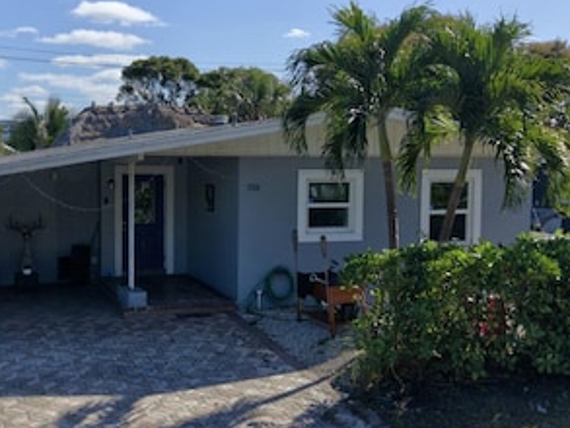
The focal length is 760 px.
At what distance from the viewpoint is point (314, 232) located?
494 inches

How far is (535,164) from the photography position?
9617 millimetres

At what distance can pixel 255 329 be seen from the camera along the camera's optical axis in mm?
10864

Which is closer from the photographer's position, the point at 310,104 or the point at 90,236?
the point at 310,104

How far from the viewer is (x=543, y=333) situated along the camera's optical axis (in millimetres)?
7927

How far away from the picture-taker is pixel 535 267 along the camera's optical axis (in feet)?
25.2

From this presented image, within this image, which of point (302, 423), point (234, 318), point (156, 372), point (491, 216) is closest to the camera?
point (302, 423)

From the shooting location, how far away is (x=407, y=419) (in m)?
7.10

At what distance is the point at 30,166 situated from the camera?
10057mm

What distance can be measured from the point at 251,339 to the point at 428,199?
4.53 m

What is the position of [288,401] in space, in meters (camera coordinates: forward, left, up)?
(7.74, -0.03, -1.89)

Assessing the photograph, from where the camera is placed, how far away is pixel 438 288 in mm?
7464

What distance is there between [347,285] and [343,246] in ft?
16.0

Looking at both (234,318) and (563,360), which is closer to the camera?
(563,360)

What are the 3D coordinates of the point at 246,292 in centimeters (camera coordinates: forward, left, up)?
(1217, 64, -126)

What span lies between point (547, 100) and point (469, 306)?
10.4 feet

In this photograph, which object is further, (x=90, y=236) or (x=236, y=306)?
(x=90, y=236)

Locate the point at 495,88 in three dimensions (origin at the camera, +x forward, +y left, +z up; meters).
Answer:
(8.88, -2.33, 1.41)

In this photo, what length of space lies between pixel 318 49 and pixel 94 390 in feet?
15.9

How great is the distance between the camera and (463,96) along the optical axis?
904 cm

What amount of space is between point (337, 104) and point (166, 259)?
6671 mm

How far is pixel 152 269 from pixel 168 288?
1662mm

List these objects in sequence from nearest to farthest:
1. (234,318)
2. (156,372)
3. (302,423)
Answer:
(302,423) < (156,372) < (234,318)
